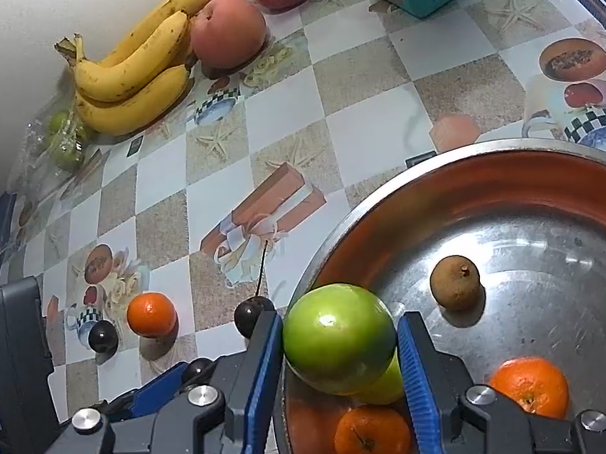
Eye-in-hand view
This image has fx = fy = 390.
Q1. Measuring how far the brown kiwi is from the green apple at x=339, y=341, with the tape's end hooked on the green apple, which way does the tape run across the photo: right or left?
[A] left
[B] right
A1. [B]

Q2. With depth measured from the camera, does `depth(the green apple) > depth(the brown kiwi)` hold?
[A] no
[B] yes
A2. [A]

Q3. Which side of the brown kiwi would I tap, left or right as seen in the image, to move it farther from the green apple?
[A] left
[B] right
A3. [A]

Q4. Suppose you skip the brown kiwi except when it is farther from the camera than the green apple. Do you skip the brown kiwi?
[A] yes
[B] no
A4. [B]

